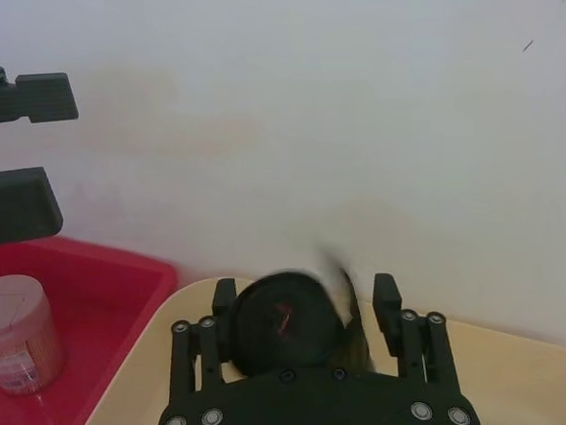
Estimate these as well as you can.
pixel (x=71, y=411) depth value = 28.5 centimeters
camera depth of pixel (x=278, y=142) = 25.6 centimeters
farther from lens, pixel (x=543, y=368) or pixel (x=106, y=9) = pixel (x=543, y=368)
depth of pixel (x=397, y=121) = 23.2 centimeters
